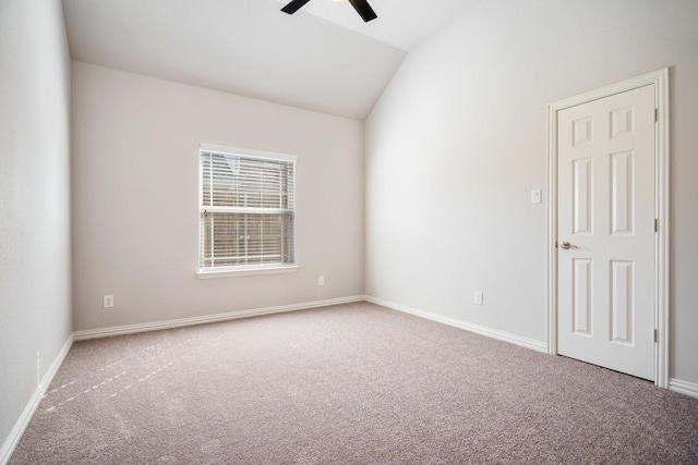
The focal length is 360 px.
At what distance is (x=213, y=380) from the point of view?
7.91ft

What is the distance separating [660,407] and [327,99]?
13.6ft

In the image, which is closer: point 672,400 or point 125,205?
point 672,400

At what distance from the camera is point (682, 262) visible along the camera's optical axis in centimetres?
220

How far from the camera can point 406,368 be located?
260cm

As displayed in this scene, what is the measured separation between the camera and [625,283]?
8.11 ft

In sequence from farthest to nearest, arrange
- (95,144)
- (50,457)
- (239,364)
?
(95,144) → (239,364) → (50,457)

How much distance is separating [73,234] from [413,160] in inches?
138

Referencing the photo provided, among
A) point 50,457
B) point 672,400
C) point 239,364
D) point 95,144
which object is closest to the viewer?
point 50,457

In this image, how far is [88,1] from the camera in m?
2.89

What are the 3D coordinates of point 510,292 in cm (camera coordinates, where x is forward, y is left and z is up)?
(320, -145, -54)

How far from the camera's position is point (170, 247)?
3668 mm

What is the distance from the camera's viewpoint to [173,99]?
3682mm

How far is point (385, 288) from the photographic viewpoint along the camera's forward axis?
4.68m

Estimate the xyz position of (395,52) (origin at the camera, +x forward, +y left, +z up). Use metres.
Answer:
(4.25, -0.55, 2.13)

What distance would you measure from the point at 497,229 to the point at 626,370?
1395 mm

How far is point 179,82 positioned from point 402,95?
250 cm

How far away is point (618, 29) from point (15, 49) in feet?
11.9

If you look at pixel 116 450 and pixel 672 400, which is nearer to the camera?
pixel 116 450

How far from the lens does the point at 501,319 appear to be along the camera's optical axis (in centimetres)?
326

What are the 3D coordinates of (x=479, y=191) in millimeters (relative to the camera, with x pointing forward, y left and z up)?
(3457, -1258, 400)

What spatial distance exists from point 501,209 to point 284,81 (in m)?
2.73

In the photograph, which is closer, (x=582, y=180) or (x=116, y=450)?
(x=116, y=450)
